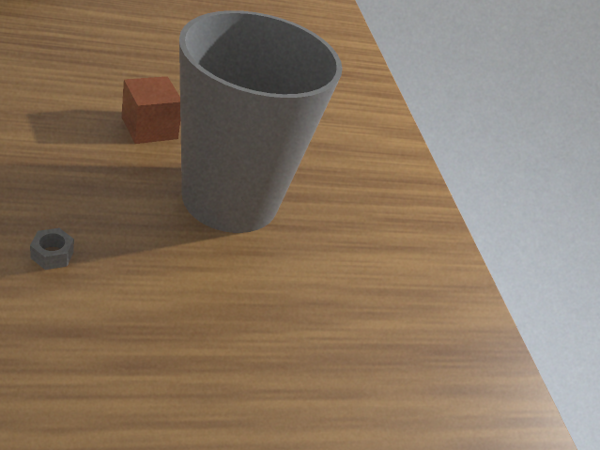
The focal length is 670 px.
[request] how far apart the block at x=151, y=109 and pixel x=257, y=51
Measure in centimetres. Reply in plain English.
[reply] A straight line from the block at x=151, y=109 to pixel x=257, y=51 would be 8.2 centimeters long.
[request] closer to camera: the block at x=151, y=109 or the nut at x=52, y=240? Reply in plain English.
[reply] Of the nut at x=52, y=240 and the block at x=151, y=109, the one nearer the lens is the nut.
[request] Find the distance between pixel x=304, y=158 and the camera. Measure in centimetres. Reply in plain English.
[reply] The distance between the lens and pixel x=304, y=158 is 46.6 centimeters.
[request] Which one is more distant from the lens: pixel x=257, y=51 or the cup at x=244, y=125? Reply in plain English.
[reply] As for pixel x=257, y=51 and the cup at x=244, y=125, the farther away is pixel x=257, y=51.
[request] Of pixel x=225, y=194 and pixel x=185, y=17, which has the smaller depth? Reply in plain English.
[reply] Of pixel x=225, y=194 and pixel x=185, y=17, the shallower in depth is pixel x=225, y=194.
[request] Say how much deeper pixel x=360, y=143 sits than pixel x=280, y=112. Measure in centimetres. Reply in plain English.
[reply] The extra depth of pixel x=360, y=143 over pixel x=280, y=112 is 16.9 centimeters.
